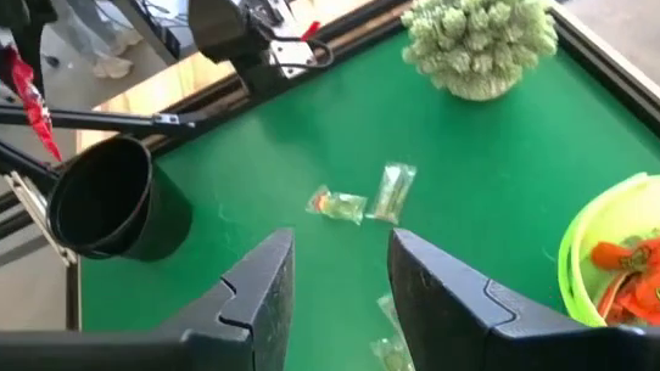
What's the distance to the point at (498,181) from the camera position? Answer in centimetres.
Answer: 45
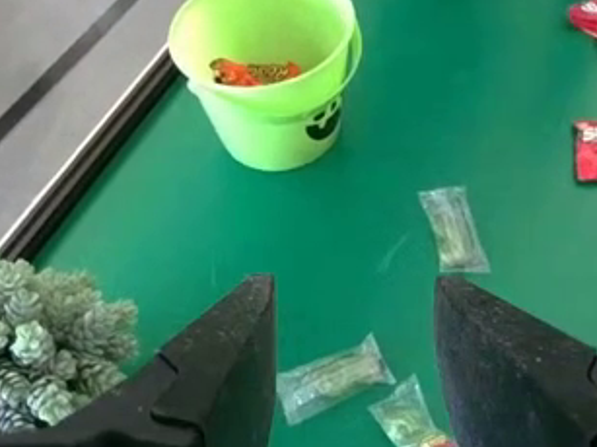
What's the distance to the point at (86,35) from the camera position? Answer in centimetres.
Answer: 204
